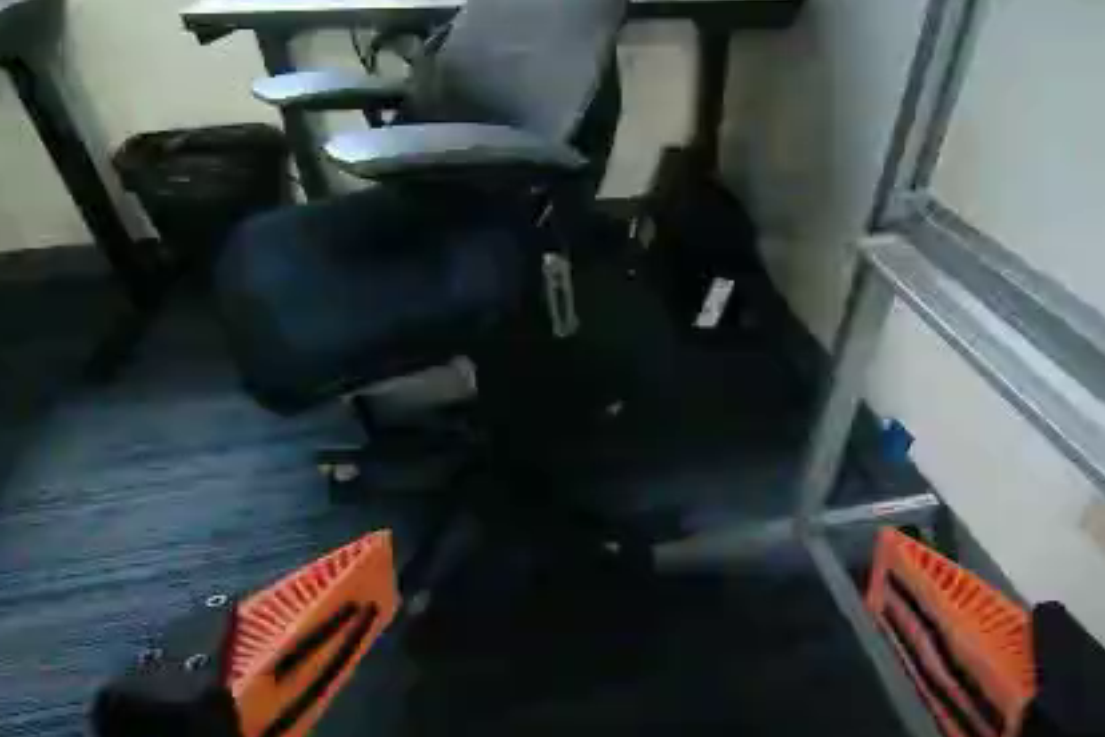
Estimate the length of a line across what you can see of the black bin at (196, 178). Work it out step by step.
True span ≈ 34.5 cm
Opposite edges: (153, 219), (253, 126)
Span in pixels = √((253 - 153)² + (219 - 126)²) = 137 px
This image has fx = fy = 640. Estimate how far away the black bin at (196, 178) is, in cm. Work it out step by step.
Distance from the camera = focal length × true span / span in pixels = 640 × 34.5 / 137 = 161.2 cm
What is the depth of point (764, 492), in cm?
128.8
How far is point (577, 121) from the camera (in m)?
0.757
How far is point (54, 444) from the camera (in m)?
1.348
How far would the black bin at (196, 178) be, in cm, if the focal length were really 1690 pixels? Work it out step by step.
Distance from the camera = focal length × true span / span in pixels = 1690 × 34.5 / 137 = 425.6 cm
